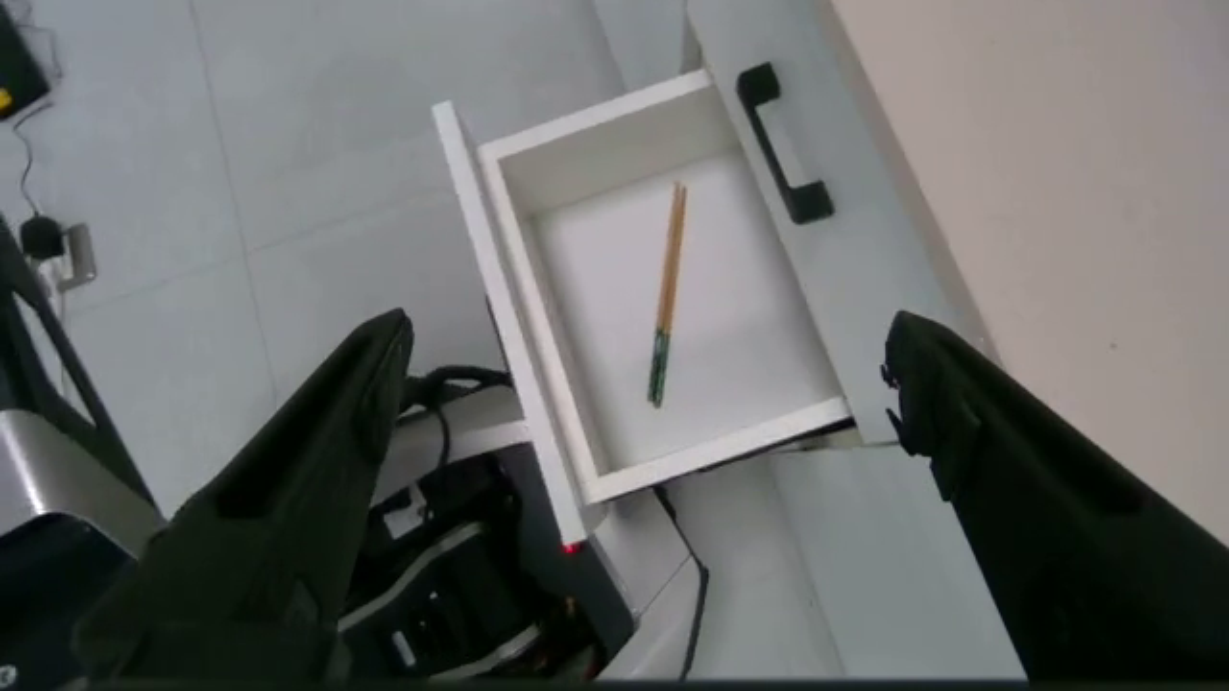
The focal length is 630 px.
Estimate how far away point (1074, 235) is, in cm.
22.0
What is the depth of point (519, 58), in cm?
113.0
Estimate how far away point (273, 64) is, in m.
1.232
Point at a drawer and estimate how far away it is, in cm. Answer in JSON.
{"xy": [565, 185], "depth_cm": 64.5}
